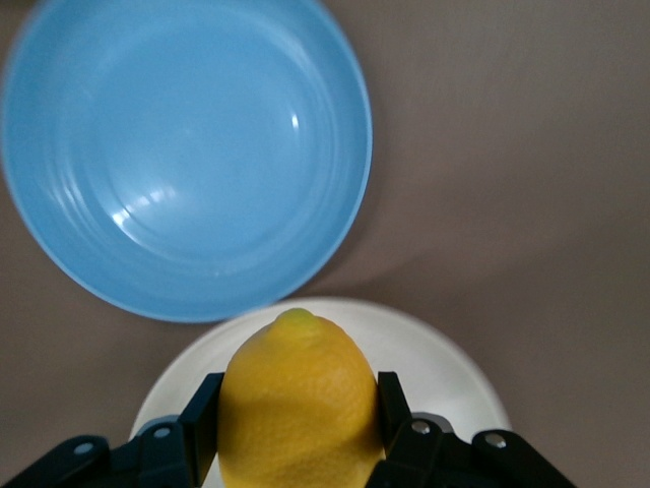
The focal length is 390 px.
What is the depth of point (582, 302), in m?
0.24
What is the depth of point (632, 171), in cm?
23.8
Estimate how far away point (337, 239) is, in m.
0.22
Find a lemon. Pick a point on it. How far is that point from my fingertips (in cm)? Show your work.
Where the fingertips would meet: at (301, 388), depth ≈ 16.4 cm
Lemon: at (297, 400), depth ≈ 12.5 cm
Ahead = object depth − fingertip depth = 12.5 − 16.4 = -3.9 cm
Right of the fingertips ≈ 0.1 cm
Down from the fingertips ≈ -1.1 cm
Total distance = √(ahead² + right² + down²) = √((-3.9)² + 0.1² + (-1.1)²) = 4.1 cm
